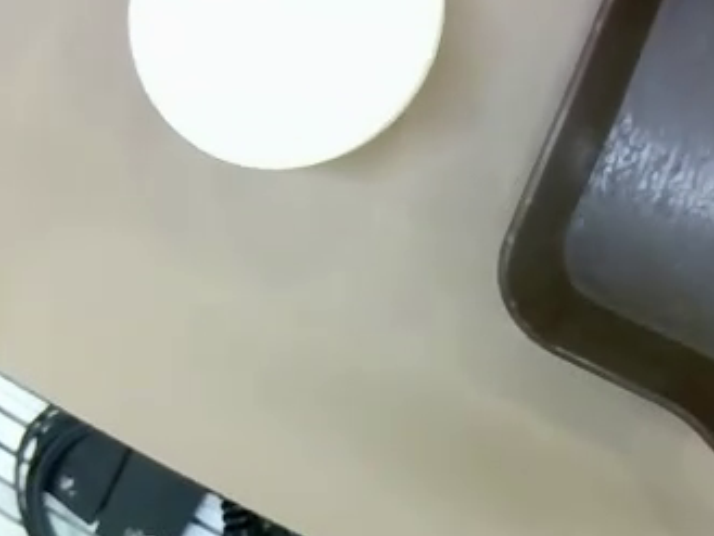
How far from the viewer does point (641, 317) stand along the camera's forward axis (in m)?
0.28

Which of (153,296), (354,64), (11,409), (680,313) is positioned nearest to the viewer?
(354,64)

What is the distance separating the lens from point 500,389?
1.004 feet

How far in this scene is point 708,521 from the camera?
0.29 m

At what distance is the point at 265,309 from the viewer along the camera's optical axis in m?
0.33

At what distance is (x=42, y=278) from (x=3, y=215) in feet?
0.12

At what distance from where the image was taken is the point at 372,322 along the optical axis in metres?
0.32

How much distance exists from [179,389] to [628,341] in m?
0.20

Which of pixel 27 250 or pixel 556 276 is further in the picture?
pixel 27 250

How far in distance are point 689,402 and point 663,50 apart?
128mm

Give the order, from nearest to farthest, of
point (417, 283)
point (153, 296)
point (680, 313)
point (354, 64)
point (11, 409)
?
point (354, 64)
point (680, 313)
point (417, 283)
point (153, 296)
point (11, 409)

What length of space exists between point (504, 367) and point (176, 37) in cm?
17.5

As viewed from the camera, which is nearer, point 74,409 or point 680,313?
point 680,313

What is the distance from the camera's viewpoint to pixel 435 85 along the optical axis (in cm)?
29.5

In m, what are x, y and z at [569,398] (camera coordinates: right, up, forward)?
(0.084, -0.050, 0.299)

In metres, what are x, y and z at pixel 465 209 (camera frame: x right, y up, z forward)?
(0.041, 0.023, 0.300)

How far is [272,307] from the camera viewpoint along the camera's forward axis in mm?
327

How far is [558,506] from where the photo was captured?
307mm

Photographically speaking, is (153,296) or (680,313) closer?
(680,313)

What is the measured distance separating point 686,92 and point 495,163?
0.08 m

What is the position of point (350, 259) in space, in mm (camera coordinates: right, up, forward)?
(-3, 4, 315)

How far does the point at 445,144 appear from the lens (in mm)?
298

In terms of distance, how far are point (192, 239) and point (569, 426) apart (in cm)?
17.5
